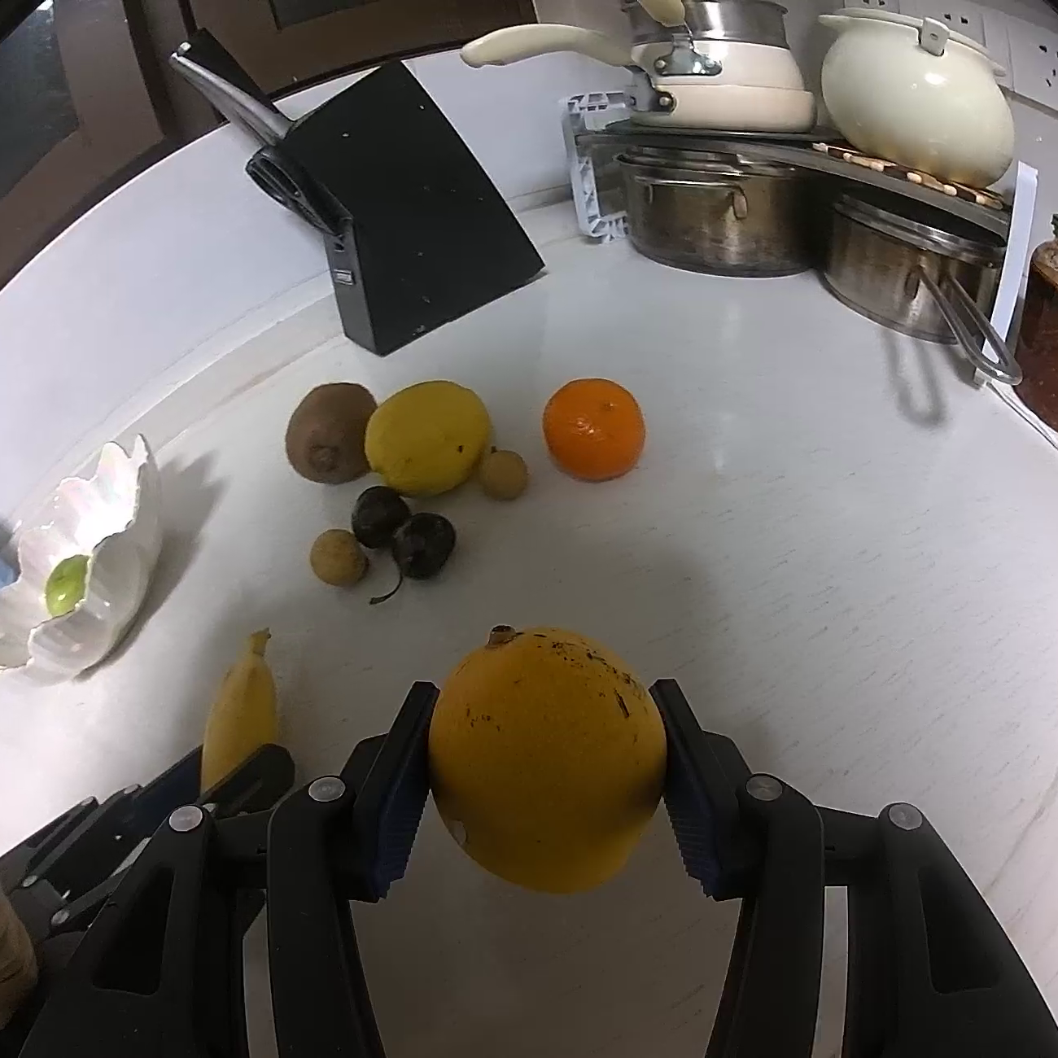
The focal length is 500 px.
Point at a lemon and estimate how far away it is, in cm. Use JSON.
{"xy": [424, 439], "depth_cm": 21.1}
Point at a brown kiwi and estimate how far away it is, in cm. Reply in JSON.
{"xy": [325, 431], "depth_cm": 23.8}
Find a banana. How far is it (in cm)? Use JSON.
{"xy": [243, 714], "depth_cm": 15.5}
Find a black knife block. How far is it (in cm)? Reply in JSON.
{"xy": [424, 240], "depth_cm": 31.2}
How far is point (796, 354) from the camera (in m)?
0.277
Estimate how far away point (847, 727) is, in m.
0.144
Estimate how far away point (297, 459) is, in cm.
24.5
